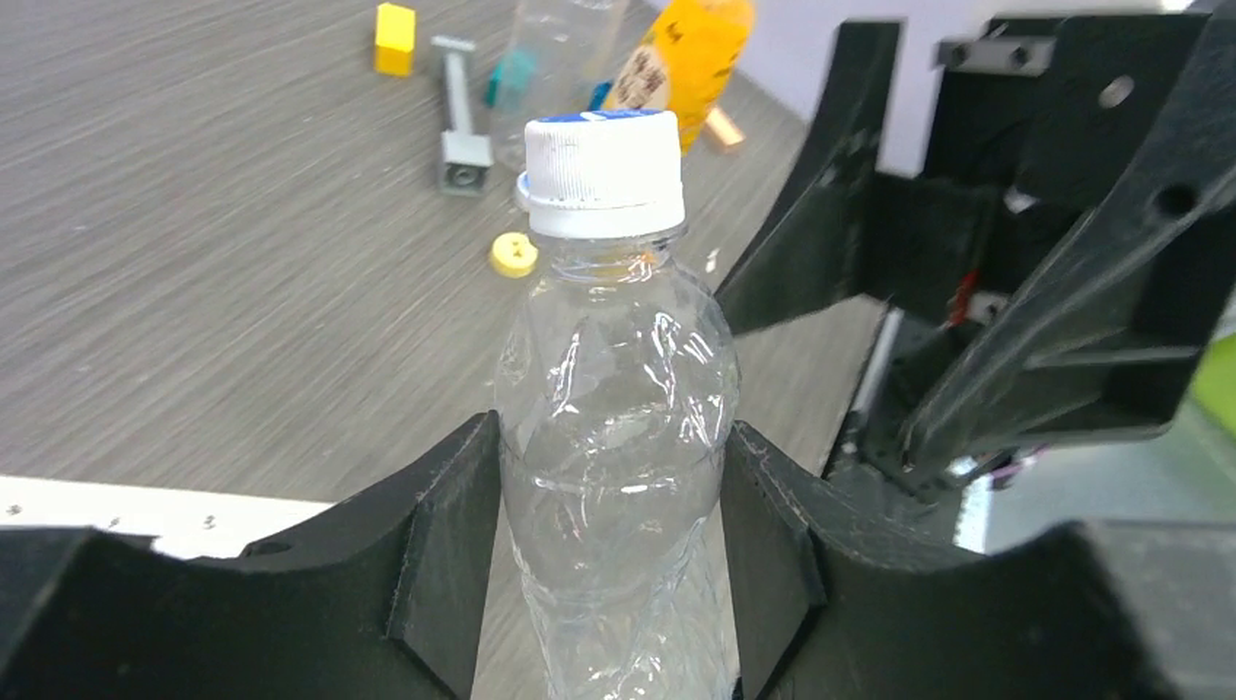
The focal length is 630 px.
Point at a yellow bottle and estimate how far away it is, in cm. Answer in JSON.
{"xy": [675, 73], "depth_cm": 38.7}
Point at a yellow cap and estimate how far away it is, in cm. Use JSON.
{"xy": [512, 251], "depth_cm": 42.9}
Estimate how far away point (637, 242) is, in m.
0.117
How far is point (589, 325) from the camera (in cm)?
11.8
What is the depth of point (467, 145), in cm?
43.6
